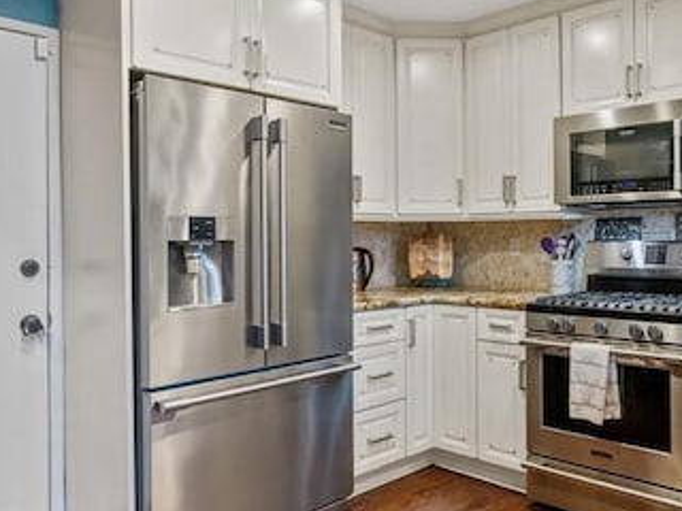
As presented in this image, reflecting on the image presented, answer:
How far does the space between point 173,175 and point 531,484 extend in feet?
6.66

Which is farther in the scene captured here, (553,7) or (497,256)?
(497,256)

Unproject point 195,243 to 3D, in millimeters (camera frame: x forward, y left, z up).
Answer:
(2420, 502, 46)

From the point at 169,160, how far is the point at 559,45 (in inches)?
77.6

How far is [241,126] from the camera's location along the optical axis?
2.49 m

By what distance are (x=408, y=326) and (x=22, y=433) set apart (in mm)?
1670

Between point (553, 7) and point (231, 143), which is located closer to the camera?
point (231, 143)

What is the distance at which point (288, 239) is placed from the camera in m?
2.63

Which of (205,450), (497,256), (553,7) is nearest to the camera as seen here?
(205,450)

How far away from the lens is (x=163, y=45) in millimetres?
2353

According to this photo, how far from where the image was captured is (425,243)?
3.86 metres

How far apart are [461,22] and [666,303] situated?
1.92 metres

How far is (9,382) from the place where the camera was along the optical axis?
271cm

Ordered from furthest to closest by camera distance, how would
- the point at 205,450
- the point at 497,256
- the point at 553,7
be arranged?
the point at 497,256, the point at 553,7, the point at 205,450

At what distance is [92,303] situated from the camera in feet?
8.39

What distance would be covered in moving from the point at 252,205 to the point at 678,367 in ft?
5.69

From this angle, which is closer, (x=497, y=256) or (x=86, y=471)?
(x=86, y=471)

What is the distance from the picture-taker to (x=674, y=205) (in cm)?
278

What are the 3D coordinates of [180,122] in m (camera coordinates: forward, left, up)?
(2.34, 0.54, 0.46)

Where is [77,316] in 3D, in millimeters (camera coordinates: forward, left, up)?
(2677, 982, -226)

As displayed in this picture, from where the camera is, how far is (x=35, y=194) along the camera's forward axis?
2.72 m

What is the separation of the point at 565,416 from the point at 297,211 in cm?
146

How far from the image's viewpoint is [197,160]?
2387 millimetres
